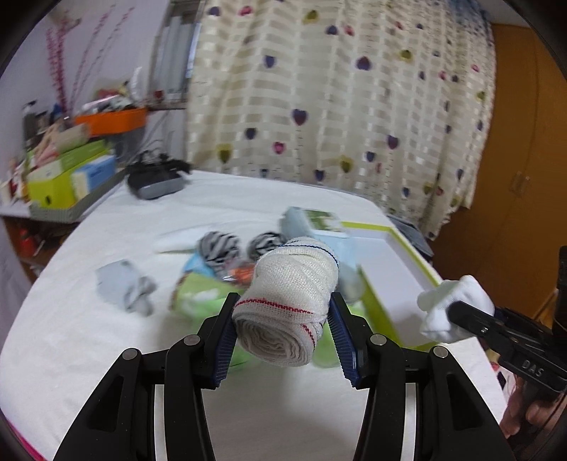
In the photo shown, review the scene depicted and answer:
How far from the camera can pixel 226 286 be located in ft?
0.768

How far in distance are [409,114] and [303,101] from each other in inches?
18.32

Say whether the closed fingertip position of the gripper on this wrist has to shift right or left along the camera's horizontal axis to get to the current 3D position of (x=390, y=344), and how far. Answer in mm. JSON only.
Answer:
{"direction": "right", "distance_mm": 42}

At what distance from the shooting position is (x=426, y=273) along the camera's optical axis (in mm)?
339

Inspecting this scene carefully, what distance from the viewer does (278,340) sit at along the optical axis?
3.52 inches

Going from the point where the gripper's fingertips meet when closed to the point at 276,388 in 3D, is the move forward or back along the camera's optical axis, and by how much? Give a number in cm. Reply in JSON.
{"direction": "forward", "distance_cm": 5.1}

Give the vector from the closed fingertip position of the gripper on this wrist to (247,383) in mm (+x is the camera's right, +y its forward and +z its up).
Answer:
(-35, 50, -106)

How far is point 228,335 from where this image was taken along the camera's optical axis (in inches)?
3.39

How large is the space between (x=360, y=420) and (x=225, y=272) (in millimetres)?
237

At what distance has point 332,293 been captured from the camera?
114 mm

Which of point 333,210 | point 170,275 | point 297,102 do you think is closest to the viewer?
point 170,275

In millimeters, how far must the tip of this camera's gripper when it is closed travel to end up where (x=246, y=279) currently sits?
145

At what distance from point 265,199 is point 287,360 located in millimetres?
454

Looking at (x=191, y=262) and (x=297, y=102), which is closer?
(x=191, y=262)

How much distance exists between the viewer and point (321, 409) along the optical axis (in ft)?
0.547

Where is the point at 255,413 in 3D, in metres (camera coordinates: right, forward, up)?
(-0.026, 0.155, -0.160)

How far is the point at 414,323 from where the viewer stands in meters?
0.272

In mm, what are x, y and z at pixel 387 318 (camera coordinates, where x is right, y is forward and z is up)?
(130, 236, -96)

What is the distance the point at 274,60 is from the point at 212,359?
2.636ft

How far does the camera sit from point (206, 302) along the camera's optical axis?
8.48 inches

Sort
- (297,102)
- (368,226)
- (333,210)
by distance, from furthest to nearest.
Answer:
(297,102), (333,210), (368,226)

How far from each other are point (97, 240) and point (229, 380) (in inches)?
12.92

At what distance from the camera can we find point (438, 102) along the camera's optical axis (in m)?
0.621

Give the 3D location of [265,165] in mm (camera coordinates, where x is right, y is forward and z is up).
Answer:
(-63, 766, 275)

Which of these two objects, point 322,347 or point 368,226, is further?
point 368,226

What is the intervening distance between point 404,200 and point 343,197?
484 mm

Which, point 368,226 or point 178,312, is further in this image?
point 368,226
